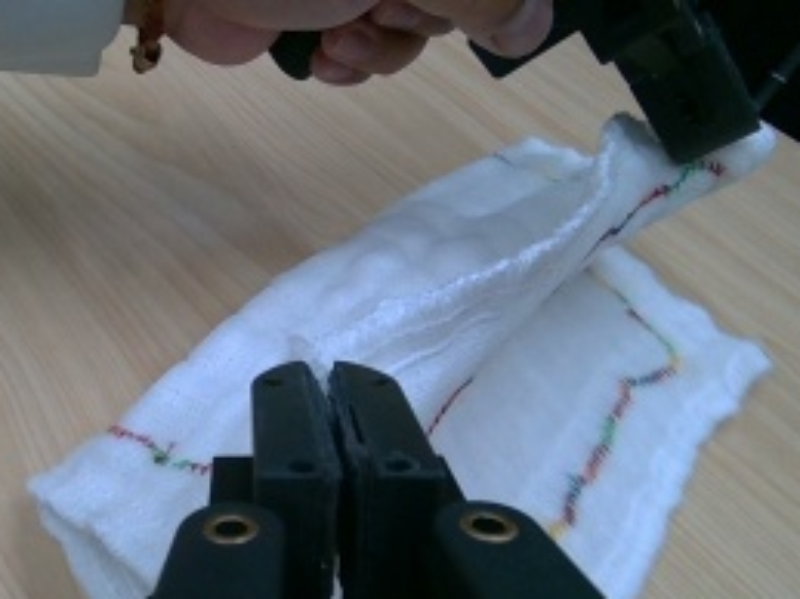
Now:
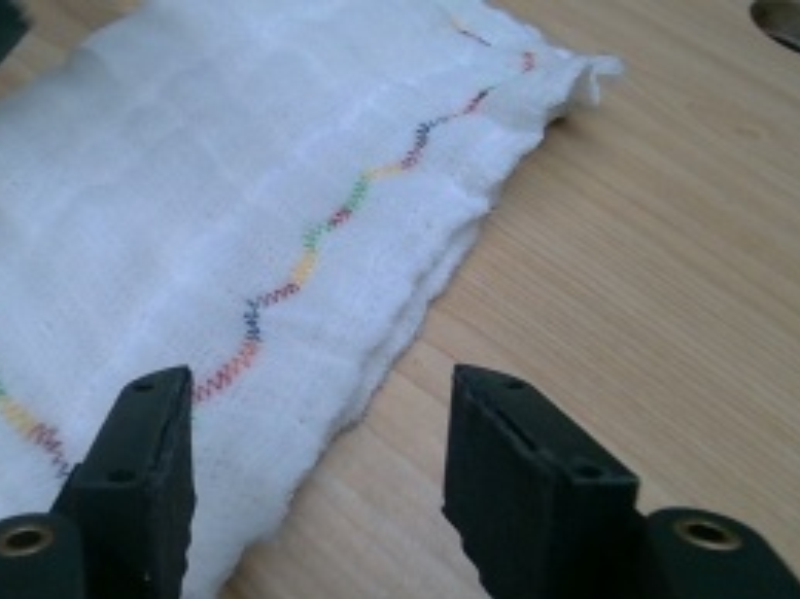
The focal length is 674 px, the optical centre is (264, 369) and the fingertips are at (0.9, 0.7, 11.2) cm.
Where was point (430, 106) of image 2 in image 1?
[627, 365]
